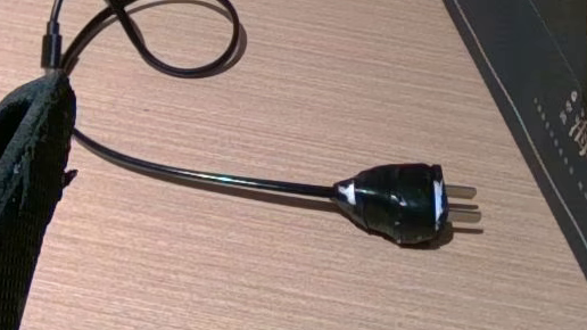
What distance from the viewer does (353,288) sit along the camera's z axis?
29.1 cm

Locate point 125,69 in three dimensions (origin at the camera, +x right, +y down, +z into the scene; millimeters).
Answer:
(-83, -47, 361)

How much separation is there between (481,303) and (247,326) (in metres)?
0.094

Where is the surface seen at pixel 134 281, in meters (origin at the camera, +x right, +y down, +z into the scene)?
(-0.060, 0.044, 0.281)

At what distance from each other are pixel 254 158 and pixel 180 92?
2.13 inches

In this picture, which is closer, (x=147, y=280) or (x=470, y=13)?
(x=147, y=280)

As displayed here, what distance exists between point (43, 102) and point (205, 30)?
29.2 cm

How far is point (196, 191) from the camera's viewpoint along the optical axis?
0.316 metres

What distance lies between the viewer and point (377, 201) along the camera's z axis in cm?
30.2

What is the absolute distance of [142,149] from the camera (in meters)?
0.328

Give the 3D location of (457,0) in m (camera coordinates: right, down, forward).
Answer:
(0.093, -0.094, 0.412)

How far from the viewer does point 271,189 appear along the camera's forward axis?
1.027 ft

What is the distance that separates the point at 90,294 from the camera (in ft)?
0.903

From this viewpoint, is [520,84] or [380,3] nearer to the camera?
[520,84]

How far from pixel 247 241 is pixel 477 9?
18.5 cm

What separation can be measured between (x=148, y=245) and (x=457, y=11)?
0.740 feet

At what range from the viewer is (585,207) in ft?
1.009

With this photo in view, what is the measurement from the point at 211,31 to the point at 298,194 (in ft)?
0.399

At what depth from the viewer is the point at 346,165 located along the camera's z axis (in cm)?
33.7

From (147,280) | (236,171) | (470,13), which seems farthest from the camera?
(470,13)

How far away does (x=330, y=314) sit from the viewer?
282 mm

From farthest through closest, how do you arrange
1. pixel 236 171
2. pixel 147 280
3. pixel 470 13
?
pixel 470 13
pixel 236 171
pixel 147 280

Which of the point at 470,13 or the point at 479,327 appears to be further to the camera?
the point at 470,13
